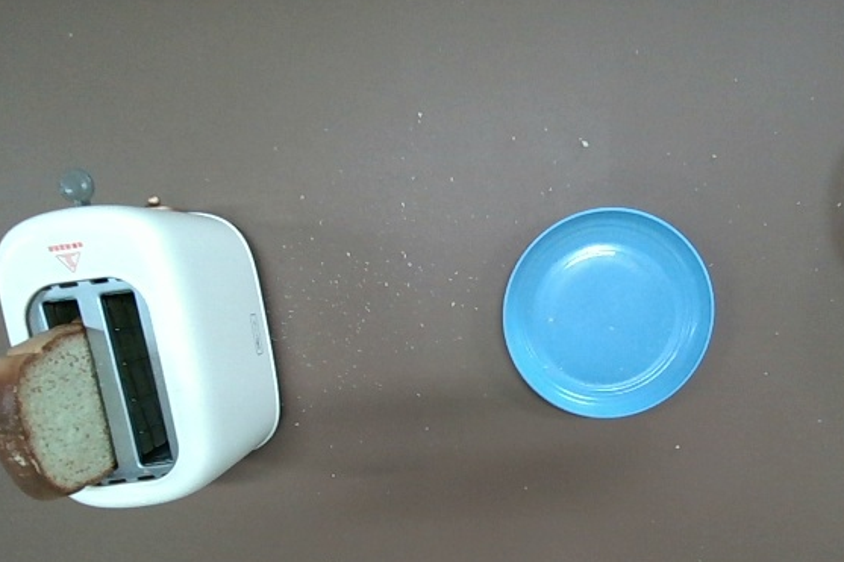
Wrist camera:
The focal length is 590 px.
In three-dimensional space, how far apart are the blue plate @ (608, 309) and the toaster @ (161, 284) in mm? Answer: 380
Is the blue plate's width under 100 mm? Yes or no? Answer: No
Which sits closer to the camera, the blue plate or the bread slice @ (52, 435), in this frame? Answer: bread slice
